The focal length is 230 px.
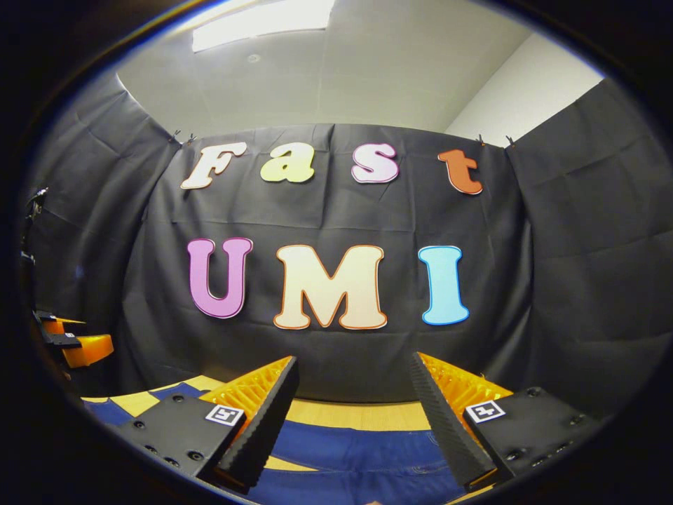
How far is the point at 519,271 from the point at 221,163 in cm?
135.1

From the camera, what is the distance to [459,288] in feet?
2.19

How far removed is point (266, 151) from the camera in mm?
824

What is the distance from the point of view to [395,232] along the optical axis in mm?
723

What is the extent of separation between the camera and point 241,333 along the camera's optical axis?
64.8 cm

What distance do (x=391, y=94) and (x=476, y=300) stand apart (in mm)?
1759

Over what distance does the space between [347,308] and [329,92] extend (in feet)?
5.88

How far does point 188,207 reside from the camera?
0.73 m

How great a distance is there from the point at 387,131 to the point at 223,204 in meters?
0.79

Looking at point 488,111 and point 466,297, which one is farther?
point 488,111

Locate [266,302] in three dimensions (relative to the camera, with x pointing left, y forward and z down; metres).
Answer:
(0.226, 0.671, 0.178)

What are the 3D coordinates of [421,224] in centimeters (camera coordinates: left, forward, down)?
(-29.4, 73.2, -11.1)

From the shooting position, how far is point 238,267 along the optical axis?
2.273 feet

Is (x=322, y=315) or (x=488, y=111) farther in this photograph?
(x=488, y=111)

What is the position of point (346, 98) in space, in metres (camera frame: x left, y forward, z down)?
(-0.043, 1.419, -1.429)

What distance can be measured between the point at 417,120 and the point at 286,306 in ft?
6.46

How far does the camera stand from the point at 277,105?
1.48 m

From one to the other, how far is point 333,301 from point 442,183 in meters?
0.66

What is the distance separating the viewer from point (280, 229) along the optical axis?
73.2cm

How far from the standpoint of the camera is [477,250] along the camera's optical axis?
2.302ft
